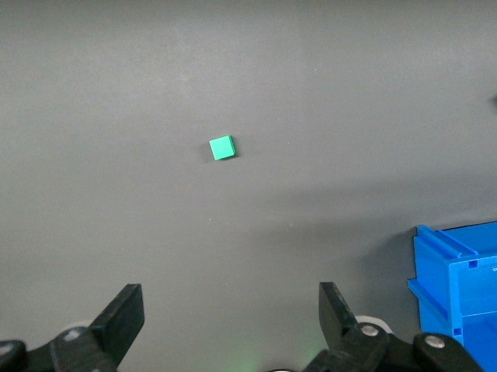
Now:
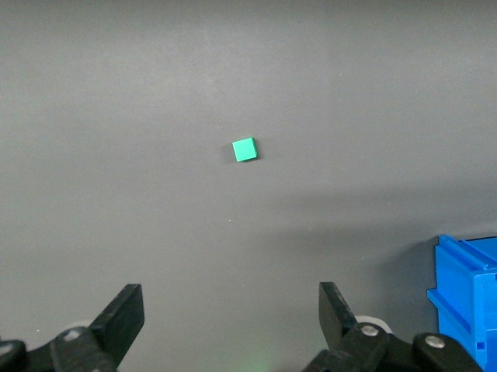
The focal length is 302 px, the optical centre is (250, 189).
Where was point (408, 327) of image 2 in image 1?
[390, 317]
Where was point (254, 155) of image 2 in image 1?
[232, 153]
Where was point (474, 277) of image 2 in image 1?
[449, 265]
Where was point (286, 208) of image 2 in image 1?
[267, 205]
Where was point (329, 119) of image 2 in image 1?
[306, 115]
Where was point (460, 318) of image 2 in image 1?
[438, 305]
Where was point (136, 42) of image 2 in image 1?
[107, 41]
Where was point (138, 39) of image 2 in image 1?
[109, 37]
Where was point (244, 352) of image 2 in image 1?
[230, 350]
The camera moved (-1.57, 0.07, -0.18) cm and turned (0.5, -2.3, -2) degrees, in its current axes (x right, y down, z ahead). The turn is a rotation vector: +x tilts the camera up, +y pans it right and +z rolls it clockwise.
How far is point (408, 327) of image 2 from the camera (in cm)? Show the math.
In image 1: (390, 317)
Lens distortion: small
Without the rotation = (390, 317) rotated by (-0.5, 2.3, 2) degrees = (401, 328)
Parallax in x = 401 − 408 = -7 px, too small to triangulate
Depth by eye ≈ 63.1 cm
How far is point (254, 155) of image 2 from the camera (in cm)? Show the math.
In image 1: (232, 153)
Lens distortion: small
Without the rotation = (232, 153) rotated by (-0.5, 2.3, 2) degrees = (245, 155)
Parallax in x = 245 − 254 = -9 px, too small to triangulate
Depth by eye ≈ 53.6 cm
